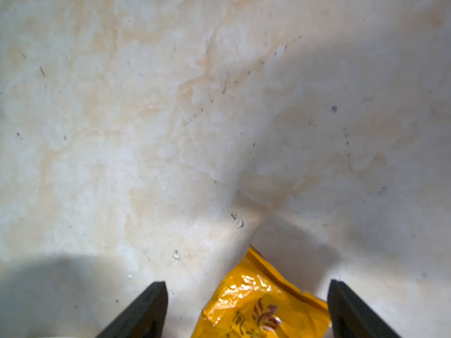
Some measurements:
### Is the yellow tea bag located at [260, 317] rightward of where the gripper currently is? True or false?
true

